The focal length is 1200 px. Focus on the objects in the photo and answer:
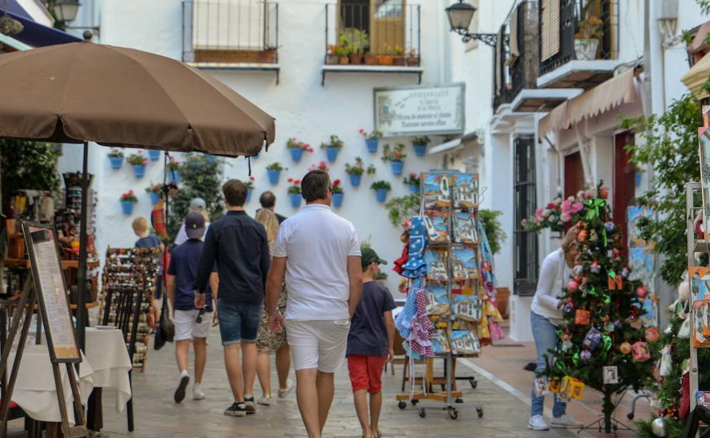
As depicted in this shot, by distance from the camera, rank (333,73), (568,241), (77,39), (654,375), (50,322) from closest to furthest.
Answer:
(50,322) → (654,375) → (568,241) → (77,39) → (333,73)

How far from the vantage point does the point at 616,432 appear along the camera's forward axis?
939 centimetres

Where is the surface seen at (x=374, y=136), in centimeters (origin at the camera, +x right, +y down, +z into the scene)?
(39, -169, 2437)

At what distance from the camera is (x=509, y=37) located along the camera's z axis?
59.2 feet

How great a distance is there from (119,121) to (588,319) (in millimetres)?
4406

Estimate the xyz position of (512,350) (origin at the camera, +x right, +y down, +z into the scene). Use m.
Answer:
(2.16, 1.81, 16.55)

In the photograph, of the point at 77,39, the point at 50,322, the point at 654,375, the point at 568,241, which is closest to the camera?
the point at 50,322

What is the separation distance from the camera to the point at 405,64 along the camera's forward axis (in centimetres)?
2468

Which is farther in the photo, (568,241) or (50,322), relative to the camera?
(568,241)

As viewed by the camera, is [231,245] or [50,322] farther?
[231,245]

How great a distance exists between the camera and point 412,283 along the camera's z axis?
35.4 feet

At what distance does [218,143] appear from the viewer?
6753 mm

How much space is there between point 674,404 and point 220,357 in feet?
31.2

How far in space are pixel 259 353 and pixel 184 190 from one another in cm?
1237

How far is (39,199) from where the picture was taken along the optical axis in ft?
54.4

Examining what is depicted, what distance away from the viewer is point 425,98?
23.8 m

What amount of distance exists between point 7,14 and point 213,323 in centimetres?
427

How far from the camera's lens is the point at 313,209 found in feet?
26.6

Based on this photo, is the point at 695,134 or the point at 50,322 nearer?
the point at 50,322

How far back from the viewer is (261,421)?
32.5 feet

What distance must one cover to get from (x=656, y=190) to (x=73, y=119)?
18.7ft

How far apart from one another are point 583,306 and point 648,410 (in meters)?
1.84

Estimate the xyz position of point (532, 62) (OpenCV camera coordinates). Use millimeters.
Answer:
(2482, -2192, 16739)
